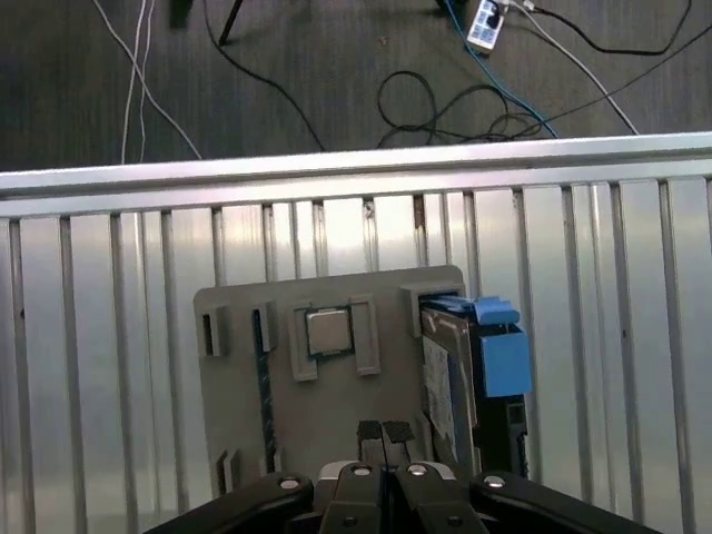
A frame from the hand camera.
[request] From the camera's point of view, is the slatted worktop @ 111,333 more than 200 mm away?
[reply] yes
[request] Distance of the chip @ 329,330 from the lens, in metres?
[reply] I'd say 0.328 m.
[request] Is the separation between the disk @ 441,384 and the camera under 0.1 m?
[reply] no
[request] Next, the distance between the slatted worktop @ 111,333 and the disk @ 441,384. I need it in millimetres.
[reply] The distance is about 256 mm.
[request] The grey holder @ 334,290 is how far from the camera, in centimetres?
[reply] About 33.7 cm from the camera.
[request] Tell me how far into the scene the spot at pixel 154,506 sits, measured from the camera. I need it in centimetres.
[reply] Approximately 34.1 cm.
